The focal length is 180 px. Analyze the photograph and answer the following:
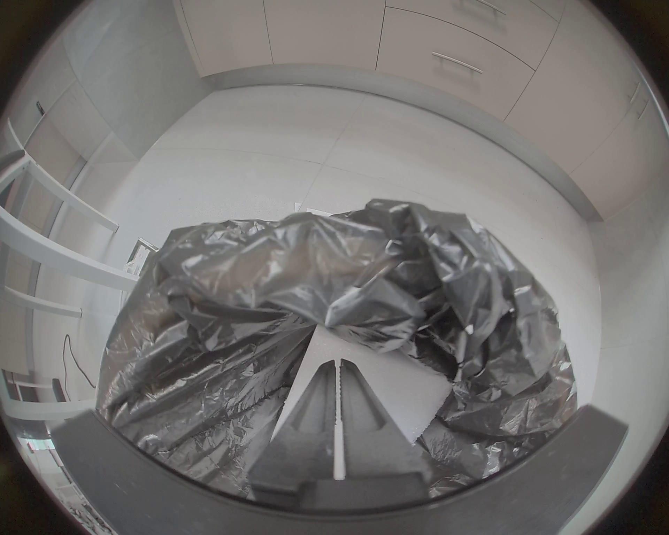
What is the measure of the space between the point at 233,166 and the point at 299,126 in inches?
8.55

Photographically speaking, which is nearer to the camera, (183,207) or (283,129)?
(183,207)

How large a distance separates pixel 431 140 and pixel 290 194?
1.458 feet

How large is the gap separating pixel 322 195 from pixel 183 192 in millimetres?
368

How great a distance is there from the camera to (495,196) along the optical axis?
0.373m

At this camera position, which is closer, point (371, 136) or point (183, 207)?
point (183, 207)

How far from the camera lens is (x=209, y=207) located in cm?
34.2

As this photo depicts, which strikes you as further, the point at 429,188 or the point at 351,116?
the point at 351,116

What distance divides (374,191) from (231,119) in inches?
22.10

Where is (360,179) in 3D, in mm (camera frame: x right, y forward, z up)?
(57, 365, 190)

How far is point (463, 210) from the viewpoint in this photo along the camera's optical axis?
1.153 feet

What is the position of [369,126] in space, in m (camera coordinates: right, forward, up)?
(0.099, 0.430, 0.403)

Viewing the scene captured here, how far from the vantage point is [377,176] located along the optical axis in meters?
0.369

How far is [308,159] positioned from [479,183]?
45.9 centimetres

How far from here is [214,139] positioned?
422 millimetres

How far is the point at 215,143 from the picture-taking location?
1.359 ft

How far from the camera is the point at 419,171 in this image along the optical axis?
38.0 cm

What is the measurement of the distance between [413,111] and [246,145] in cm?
56.3

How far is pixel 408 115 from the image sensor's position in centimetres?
46.2

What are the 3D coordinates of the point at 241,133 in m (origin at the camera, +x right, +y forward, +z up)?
(-0.274, 0.423, 0.397)

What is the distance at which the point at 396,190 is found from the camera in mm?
359
